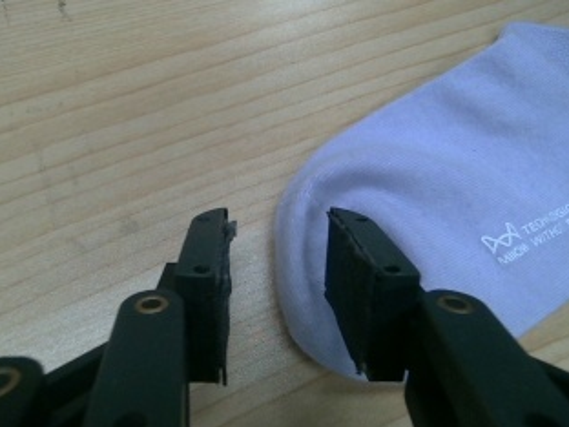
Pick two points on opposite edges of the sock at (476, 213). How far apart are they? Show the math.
Physical size ≈ 8.0 cm
Edge pixels: (403, 99), (542, 316)
Apparent size = sqrt((542 - 403)^2 + (316 - 99)^2) = 258 px
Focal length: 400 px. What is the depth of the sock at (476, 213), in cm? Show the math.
Depth = focal length * physical size / apparent size = 400 * 8.0 / 258 = 12.4 cm
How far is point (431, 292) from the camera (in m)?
0.07
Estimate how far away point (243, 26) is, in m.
0.16
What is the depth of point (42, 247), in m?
0.12
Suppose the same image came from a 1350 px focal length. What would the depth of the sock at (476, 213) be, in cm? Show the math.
Depth = focal length * physical size / apparent size = 1350 * 8.0 / 258 = 41.9 cm
